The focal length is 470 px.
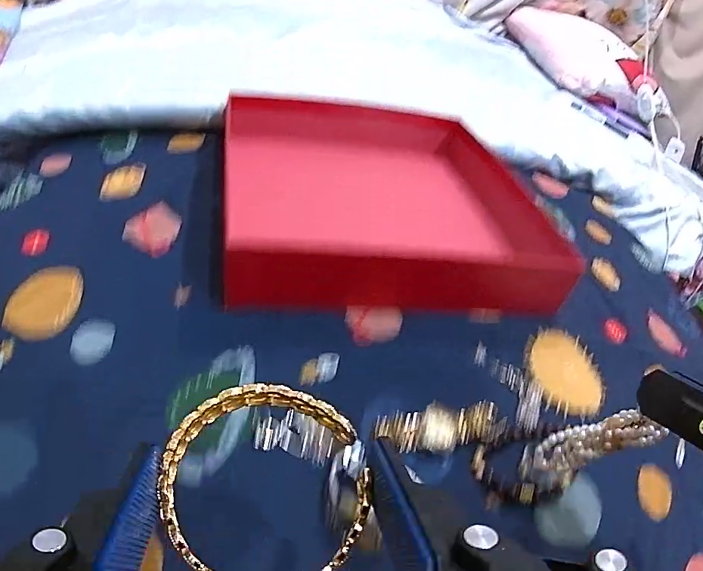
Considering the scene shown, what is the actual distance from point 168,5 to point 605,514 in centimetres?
99.6

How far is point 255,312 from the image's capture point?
0.869 feet

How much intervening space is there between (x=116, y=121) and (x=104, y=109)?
0.02 meters

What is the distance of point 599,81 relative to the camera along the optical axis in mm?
907

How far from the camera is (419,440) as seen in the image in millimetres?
226

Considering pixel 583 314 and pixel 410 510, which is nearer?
pixel 410 510

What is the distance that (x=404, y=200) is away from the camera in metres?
0.40

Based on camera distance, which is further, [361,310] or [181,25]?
[181,25]

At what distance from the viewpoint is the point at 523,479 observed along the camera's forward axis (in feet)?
0.73

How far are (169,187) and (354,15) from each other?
772mm

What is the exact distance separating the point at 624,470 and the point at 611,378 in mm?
74

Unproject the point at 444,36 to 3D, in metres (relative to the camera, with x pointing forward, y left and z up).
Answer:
(0.978, -0.242, 0.585)

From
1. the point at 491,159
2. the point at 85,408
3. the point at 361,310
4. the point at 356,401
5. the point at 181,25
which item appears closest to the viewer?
the point at 85,408

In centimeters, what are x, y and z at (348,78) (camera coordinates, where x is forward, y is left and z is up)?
(53.5, -0.5, 25.5)

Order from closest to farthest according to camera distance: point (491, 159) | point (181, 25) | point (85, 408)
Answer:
point (85, 408) < point (491, 159) < point (181, 25)

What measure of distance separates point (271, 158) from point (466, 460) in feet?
1.00

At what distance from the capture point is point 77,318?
0.764 ft

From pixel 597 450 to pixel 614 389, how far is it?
13.3 centimetres

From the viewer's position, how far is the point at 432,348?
27.7 cm

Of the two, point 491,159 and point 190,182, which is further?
point 491,159

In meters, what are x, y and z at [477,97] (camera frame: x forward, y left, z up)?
(0.626, -0.192, 0.274)

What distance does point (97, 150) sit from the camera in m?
0.38

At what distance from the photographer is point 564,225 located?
45.3cm
